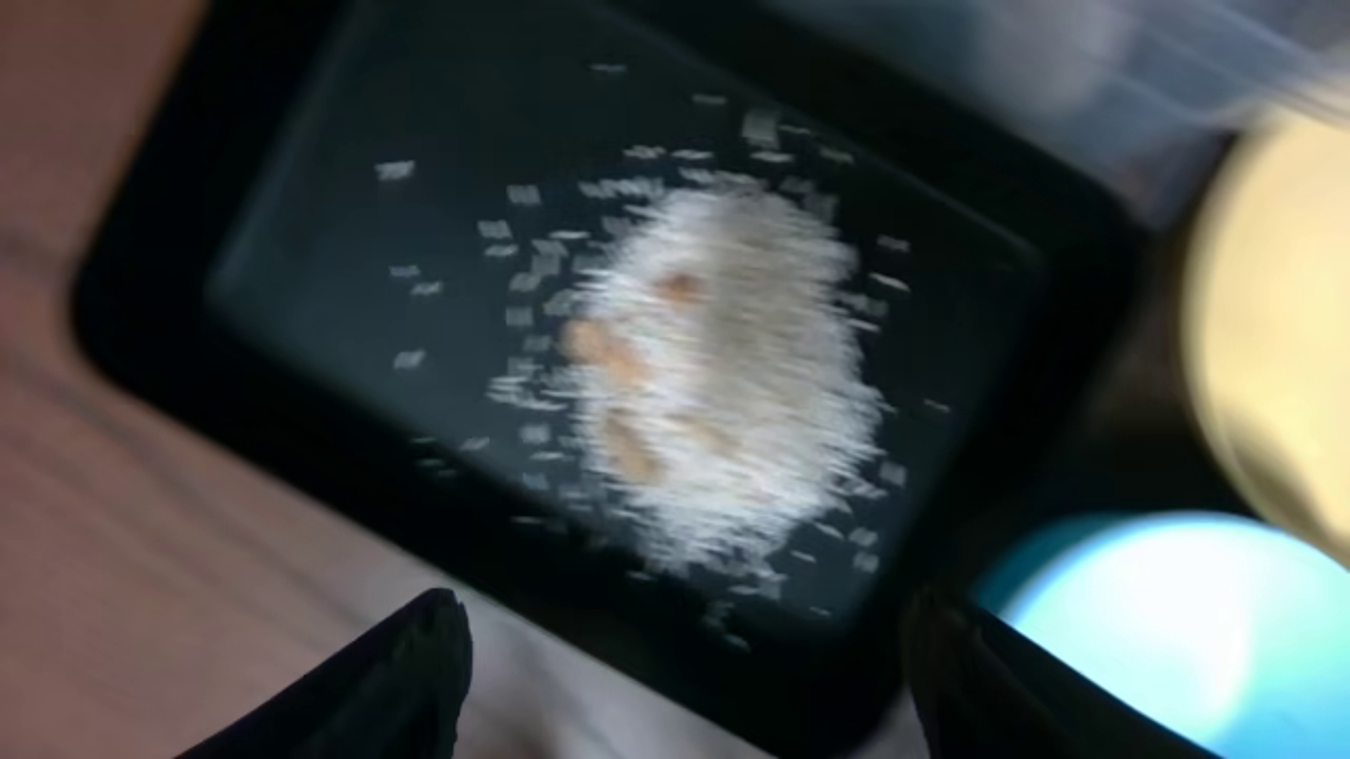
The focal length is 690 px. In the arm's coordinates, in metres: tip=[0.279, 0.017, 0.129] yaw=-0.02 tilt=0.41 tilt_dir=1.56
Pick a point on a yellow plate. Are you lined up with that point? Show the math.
Yellow plate: at (1268, 270)
Spot straight below the gripper: (679, 465)
Offset right in the image ≈ 0.191 m
Offset up in the image ≈ 0.065 m
Image right, in the arm's axes = (cos(yaw), sin(yaw)) = (cos(-0.02), sin(-0.02)) = (1.000, -0.020)
Image up, in the arm's axes = (-sin(yaw), cos(yaw)) = (0.020, 1.000)
Move = offset right × image right + offset up × image up = 0.191 × (1.000, -0.020) + 0.065 × (0.020, 1.000) = (0.192, 0.061) m
Target = tip + move = (0.279, 0.017) + (0.192, 0.061) = (0.471, 0.078) m
Distance to move = √(0.192² + 0.061²) = 0.201 m
Lined up (within 0.02 m)? 0.201 ≥ 0.02, so no
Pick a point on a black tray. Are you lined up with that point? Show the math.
Black tray: at (245, 313)
Spot straight below the gripper: (679, 465)
Offset right in the image ≈ -0.148 m
Offset up in the image ≈ 0.050 m
Image right, in the arm's axes = (cos(yaw), sin(yaw)) = (cos(-0.02), sin(-0.02)) = (1.000, -0.020)
Image up, in the arm's axes = (-sin(yaw), cos(yaw)) = (0.020, 1.000)
Move = offset right × image right + offset up × image up = -0.148 × (1.000, -0.020) + 0.050 × (0.020, 1.000) = (-0.147, 0.053) m
Target = tip + move = (0.279, 0.017) + (-0.147, 0.053) = (0.132, 0.070) m
Distance to move = √((-0.147)² + 0.053²) = 0.156 m
Lined up (within 0.02 m)? 0.156 ≥ 0.02, so no
